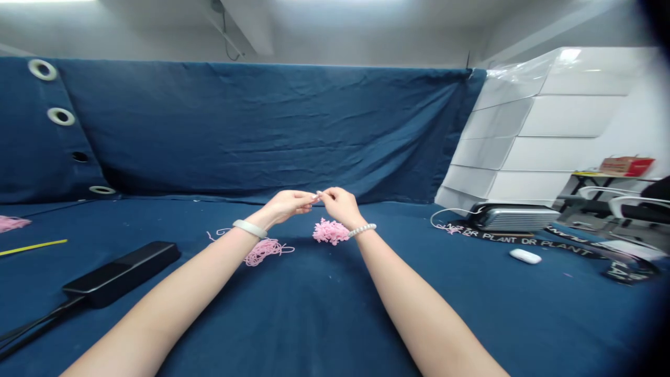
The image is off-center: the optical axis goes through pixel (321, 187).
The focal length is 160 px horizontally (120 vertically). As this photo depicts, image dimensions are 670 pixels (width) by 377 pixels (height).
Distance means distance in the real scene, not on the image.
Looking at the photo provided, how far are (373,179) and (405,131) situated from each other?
264mm

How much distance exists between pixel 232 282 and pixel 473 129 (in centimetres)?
92.2

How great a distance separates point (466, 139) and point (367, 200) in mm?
485

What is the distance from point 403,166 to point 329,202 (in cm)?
52.2

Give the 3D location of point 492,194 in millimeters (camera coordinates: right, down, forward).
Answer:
(562, 29, 542)

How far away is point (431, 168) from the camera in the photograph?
0.713m

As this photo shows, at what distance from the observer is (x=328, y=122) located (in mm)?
625

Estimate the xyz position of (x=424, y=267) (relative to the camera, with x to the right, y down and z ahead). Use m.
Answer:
(0.243, 0.251, 0.392)

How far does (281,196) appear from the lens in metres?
0.335

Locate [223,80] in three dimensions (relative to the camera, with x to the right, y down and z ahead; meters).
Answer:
(-0.325, -0.475, 0.544)

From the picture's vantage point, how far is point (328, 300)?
0.901 feet

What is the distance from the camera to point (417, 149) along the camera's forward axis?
0.662 metres

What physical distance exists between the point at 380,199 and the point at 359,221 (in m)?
0.522

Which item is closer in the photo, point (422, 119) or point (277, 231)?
point (277, 231)

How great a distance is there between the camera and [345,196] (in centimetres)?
32.6

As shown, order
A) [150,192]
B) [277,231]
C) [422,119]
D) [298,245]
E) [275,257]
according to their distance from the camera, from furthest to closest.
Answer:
[150,192] > [422,119] > [277,231] > [298,245] > [275,257]

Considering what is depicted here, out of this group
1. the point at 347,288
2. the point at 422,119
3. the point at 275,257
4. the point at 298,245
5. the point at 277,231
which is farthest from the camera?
the point at 422,119

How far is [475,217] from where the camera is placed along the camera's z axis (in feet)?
1.698

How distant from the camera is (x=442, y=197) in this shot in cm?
75.6

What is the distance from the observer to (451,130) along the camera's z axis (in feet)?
2.077

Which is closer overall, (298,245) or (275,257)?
(275,257)

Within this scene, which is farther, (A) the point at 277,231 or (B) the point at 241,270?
(A) the point at 277,231

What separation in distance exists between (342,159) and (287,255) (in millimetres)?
497
